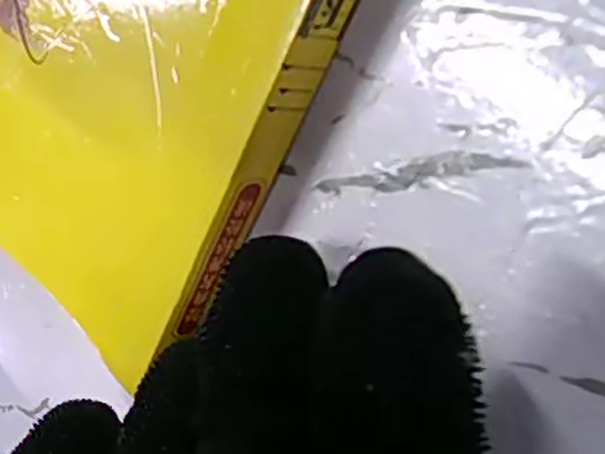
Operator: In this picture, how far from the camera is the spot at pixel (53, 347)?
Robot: 189 millimetres
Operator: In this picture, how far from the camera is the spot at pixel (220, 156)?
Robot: 124 millimetres
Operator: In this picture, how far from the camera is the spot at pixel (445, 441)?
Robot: 84 millimetres
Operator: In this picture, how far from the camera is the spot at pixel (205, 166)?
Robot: 125 millimetres
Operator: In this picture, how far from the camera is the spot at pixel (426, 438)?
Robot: 84 millimetres
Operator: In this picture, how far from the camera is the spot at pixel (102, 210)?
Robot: 140 millimetres
